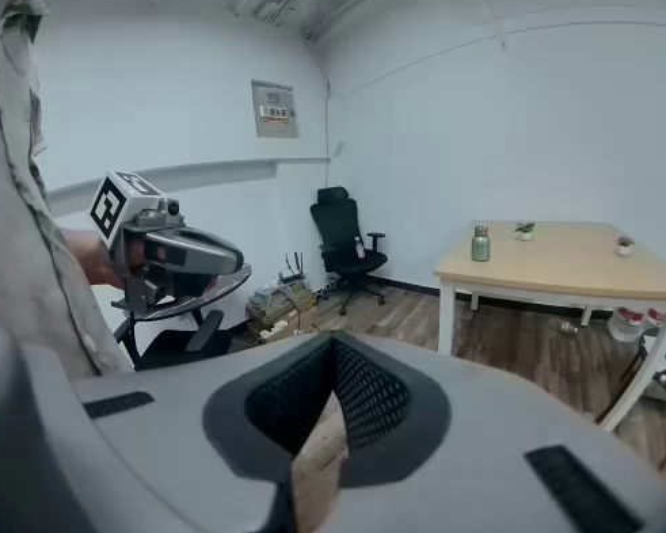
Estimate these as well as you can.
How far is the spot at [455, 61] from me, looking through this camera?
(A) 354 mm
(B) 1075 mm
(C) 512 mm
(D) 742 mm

(B)

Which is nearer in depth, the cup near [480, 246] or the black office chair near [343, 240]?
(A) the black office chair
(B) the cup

(B)

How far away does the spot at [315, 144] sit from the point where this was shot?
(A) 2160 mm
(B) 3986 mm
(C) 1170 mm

(A)

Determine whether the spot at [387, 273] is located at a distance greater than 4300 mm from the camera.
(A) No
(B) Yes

(A)

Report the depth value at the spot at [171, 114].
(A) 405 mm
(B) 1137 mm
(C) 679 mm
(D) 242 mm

(B)

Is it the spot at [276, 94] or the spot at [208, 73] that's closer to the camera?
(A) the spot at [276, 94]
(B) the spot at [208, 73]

(B)

